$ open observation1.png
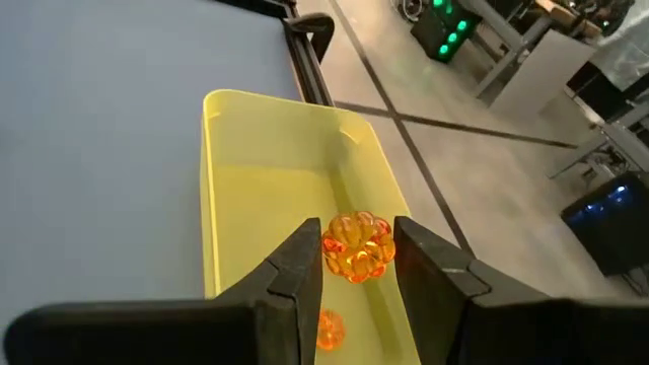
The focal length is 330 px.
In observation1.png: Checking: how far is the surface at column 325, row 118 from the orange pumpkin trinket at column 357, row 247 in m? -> 0.170
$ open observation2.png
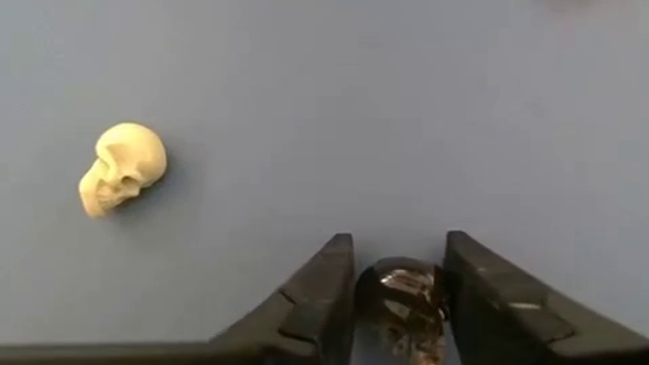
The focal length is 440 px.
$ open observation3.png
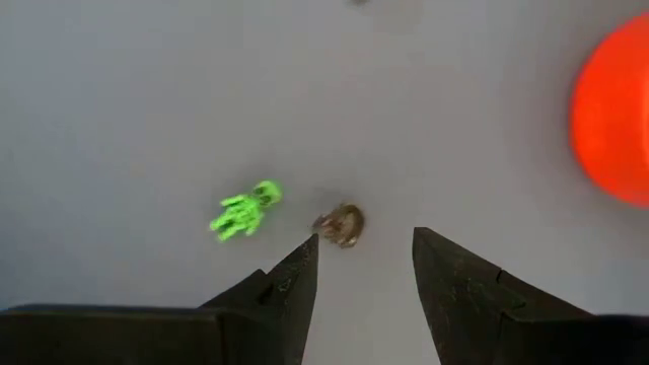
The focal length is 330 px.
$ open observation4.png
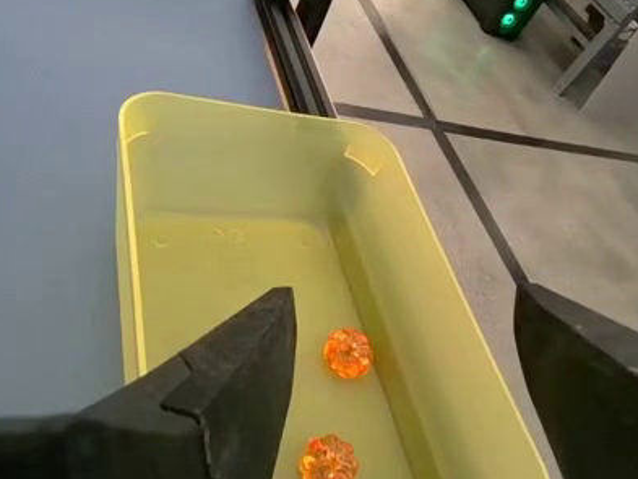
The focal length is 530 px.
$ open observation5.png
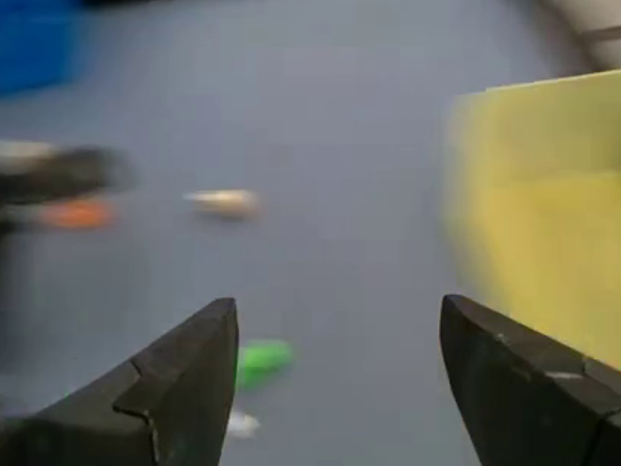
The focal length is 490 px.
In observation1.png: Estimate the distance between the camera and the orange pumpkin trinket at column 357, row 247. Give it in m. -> 0.106
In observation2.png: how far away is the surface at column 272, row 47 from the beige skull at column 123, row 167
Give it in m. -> 0.052
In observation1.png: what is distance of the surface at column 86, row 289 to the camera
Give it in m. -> 0.177
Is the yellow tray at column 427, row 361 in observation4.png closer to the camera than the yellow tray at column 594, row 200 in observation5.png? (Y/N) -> Y
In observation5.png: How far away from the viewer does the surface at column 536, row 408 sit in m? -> 0.072
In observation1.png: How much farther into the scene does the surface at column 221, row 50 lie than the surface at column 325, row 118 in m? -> 0.101
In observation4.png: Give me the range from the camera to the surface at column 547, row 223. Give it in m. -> 2.004
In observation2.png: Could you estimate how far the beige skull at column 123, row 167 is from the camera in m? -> 0.109
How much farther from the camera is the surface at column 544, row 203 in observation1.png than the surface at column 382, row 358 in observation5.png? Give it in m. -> 1.956
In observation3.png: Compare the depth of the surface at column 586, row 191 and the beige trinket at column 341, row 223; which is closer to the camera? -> beige trinket at column 341, row 223
